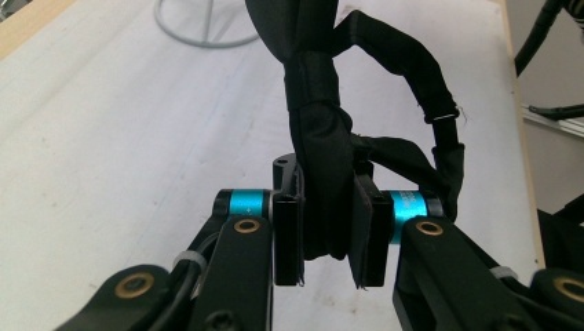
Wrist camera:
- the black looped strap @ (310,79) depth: 8 cm.
